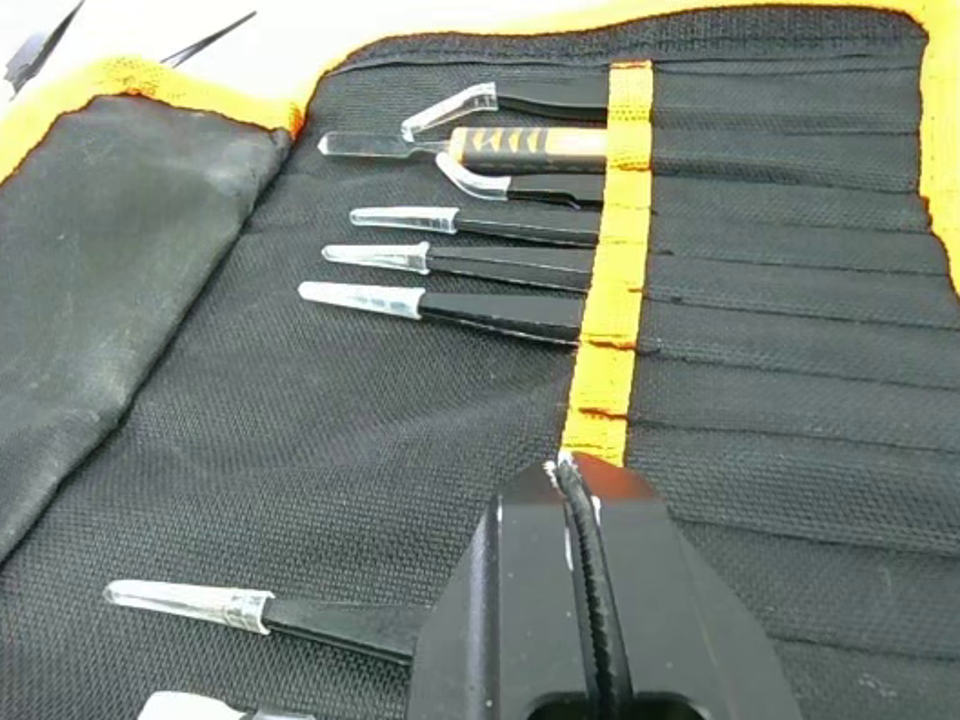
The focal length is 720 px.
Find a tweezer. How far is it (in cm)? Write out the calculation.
Position in the image: (582, 99)
Edges: (416, 114), (606, 94)
Apparent size = sqrt((606 - 416)^2 + (114 - 94)^2) = 191 px
Real size: about 4.7 cm
Depth = focal length * real size / apparent size = 720 * 4.7 / 191 = 17.7 cm
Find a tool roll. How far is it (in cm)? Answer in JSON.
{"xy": [140, 410], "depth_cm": 13.2}
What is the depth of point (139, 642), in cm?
10.1
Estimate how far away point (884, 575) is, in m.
0.098
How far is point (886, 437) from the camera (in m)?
0.109
